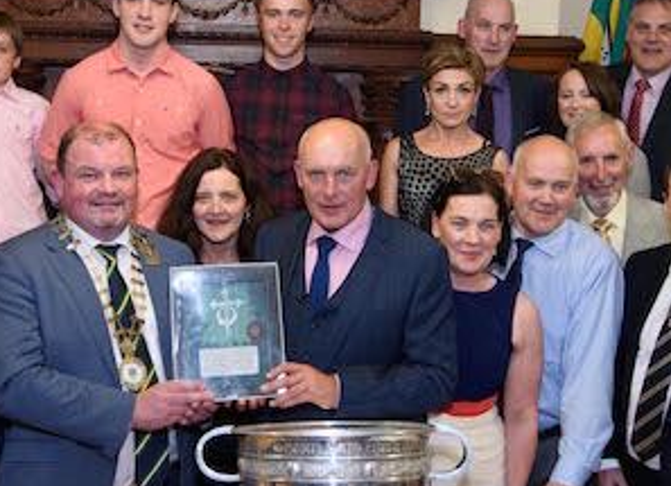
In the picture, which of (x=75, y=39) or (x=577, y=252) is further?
(x=75, y=39)

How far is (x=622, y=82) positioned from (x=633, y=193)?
74cm

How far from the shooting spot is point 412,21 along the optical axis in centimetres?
496

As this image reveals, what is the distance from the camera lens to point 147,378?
7.63ft

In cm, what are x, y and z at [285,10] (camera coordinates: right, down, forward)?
(-17, -82, 359)

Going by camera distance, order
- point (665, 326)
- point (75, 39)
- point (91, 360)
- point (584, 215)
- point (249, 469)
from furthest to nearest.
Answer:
point (75, 39) > point (584, 215) > point (665, 326) > point (91, 360) > point (249, 469)

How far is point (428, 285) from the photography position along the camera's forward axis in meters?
2.46

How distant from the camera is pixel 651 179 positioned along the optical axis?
412 centimetres

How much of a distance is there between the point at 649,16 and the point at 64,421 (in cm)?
292

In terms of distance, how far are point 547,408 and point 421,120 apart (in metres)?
1.33

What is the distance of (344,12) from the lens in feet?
16.1

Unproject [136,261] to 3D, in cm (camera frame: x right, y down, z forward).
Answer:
(-47, 4, 240)

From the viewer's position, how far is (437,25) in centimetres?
524

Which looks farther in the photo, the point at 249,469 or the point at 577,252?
the point at 577,252

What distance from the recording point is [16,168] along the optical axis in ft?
12.4

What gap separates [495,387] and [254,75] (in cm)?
161

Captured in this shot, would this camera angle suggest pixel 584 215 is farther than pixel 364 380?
Yes

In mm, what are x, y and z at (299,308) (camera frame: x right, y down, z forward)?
(-90, 159, 2533)

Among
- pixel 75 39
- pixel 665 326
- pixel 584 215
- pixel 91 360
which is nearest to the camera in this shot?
pixel 91 360

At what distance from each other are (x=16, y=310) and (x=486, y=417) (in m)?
1.20

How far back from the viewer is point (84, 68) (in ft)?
11.5

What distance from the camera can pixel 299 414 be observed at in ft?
8.08

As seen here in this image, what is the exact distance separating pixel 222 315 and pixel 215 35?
282 cm
